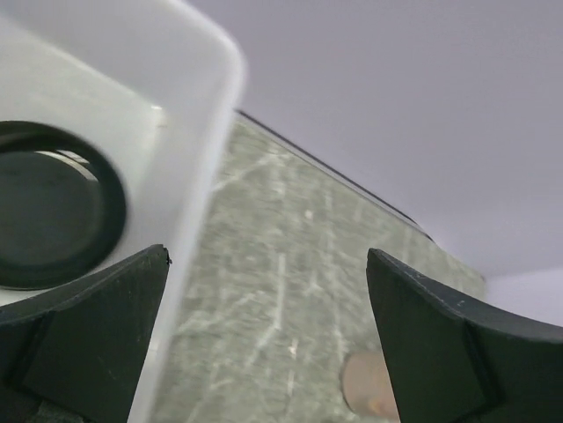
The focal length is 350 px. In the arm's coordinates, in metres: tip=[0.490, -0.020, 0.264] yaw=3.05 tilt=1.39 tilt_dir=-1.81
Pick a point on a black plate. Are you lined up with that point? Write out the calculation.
Black plate: pixel (48, 216)
Going straight down, the gripper lands at: (110, 319)
Error right in the image ≈ -0.074 m
Error up in the image ≈ 0.079 m
Image right, in the arm's axes = (cos(yaw), sin(yaw)) = (cos(3.05), sin(3.05)) = (-0.996, 0.091)
Image up, in the arm's axes = (-sin(yaw), cos(yaw)) = (-0.091, -0.996)
Move = error right * image right + error up * image up = -0.074 * (-0.996, 0.091) + 0.079 * (-0.091, -0.996) = (0.067, -0.085) m
Goal = tip + move = (0.490, -0.020) + (0.067, -0.085) = (0.557, -0.105) m
Length of the move = sqrt(0.067^2 + (-0.085)^2) = 0.108 m
Lined up (within 0.02 m)? 0.108 >= 0.02, so no
